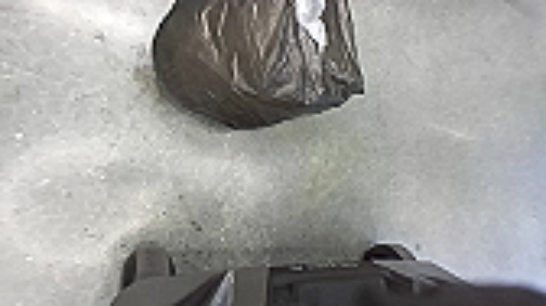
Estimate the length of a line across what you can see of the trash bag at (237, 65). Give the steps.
Physical size ≈ 39.7 cm
Edge pixels: (154, 65), (359, 65)
Size in pixels = 359 − 154 = 205 px
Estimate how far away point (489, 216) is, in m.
1.160
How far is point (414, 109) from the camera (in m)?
0.971
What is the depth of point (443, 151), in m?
1.037
